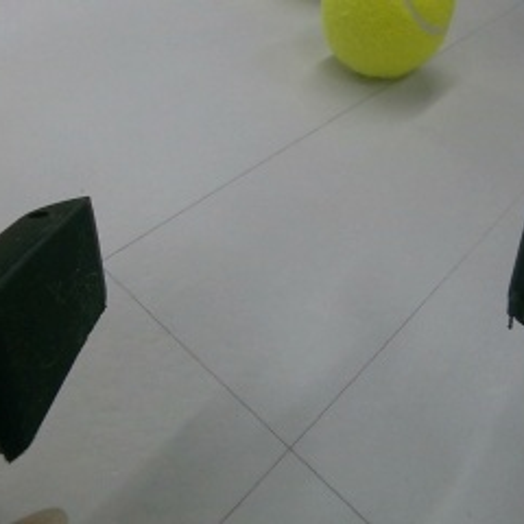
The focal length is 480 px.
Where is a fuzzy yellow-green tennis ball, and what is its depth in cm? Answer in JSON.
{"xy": [385, 33], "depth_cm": 22.3}
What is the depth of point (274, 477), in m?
0.120
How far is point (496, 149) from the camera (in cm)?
22.3
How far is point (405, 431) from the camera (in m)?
0.130
